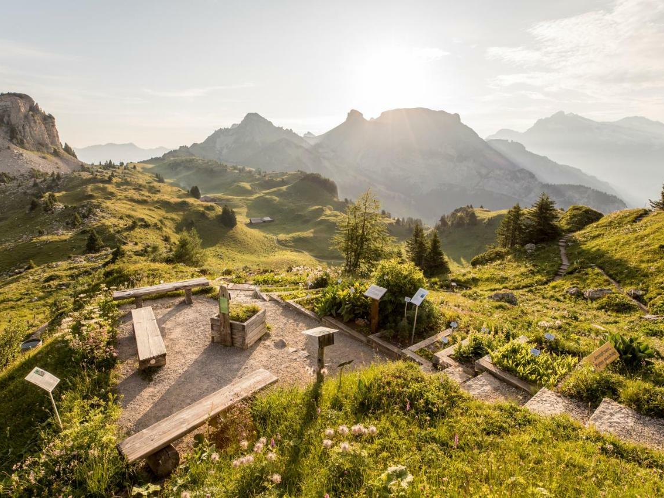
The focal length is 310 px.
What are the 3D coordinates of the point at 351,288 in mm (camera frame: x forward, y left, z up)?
(13380, -823, -1736)

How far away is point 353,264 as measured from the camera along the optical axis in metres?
27.2

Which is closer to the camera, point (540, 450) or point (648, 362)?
point (540, 450)

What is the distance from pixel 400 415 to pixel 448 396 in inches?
47.4

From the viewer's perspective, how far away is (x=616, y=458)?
4900mm

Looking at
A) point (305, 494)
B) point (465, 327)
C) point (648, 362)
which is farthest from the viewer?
point (465, 327)

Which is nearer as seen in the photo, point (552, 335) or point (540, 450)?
point (540, 450)

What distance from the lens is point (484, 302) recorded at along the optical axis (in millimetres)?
20133

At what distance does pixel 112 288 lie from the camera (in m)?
14.7

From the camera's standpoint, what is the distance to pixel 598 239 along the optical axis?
33692 mm

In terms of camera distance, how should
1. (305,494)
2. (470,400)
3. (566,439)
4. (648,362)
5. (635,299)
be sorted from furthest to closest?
(635,299), (648,362), (470,400), (566,439), (305,494)

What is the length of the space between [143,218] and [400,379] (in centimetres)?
8393

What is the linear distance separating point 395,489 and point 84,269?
53.4 meters

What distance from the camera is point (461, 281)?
3073 cm

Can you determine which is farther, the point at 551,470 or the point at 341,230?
the point at 341,230

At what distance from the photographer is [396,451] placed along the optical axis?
5148mm

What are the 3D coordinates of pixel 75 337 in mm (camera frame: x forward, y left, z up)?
(9319, 7921, -2730)

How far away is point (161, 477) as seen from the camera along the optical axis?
18.6ft

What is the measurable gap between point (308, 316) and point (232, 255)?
66.4m

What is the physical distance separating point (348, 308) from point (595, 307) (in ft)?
57.5

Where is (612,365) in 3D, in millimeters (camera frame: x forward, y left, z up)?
(7914, -7053, -2950)

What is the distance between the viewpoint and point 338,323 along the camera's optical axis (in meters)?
12.6

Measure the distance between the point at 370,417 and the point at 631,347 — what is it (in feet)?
23.4
